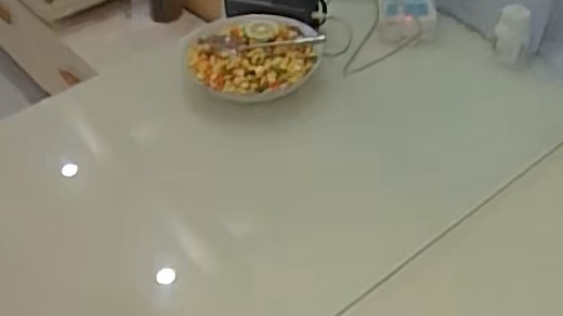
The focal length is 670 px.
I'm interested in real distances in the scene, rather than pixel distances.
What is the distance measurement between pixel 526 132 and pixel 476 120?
6.9 cm

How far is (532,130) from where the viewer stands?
92.7 cm

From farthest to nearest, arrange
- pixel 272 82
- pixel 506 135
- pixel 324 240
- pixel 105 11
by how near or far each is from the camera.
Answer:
pixel 105 11
pixel 324 240
pixel 506 135
pixel 272 82

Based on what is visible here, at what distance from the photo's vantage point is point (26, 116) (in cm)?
119.9

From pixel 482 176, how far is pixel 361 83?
27.3 cm

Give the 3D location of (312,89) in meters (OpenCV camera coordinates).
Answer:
(0.041, -0.092, 0.894)

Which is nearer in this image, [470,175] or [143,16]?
[470,175]

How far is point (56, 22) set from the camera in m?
2.098

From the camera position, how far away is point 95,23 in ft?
6.713

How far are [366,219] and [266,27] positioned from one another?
0.451 meters

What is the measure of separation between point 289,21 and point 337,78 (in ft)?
0.478

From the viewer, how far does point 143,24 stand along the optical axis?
6.808ft

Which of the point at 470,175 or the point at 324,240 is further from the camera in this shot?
the point at 324,240

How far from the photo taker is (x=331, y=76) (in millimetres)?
867

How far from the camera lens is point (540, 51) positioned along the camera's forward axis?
2.827 feet

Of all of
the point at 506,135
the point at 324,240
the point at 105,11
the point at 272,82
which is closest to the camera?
the point at 272,82

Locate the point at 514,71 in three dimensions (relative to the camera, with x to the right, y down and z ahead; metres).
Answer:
(0.311, -0.115, 0.895)

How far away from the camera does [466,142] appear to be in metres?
0.964

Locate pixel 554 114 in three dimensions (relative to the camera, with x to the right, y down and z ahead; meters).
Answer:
(0.367, -0.059, 0.902)

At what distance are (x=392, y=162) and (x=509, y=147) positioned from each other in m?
0.191

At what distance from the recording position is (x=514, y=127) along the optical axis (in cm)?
93.0

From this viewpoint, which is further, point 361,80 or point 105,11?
point 105,11

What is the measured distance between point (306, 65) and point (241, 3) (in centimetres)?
19.7
